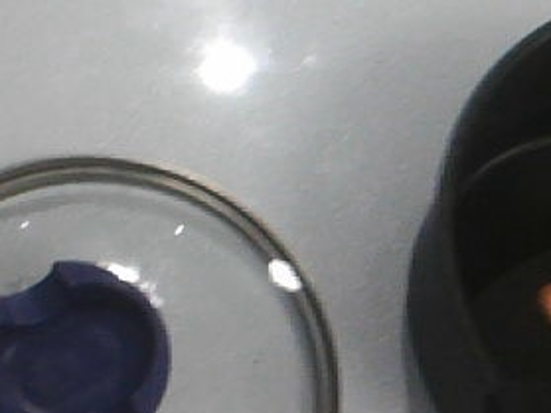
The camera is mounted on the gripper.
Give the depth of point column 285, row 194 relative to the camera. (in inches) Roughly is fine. 14 inches
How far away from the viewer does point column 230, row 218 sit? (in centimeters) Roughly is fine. 35 centimeters
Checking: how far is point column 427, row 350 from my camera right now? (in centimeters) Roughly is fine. 32 centimeters
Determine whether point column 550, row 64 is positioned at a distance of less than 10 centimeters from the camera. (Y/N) N
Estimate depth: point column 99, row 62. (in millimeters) 375 millimeters
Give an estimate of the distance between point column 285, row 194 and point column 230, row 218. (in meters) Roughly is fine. 0.02 meters
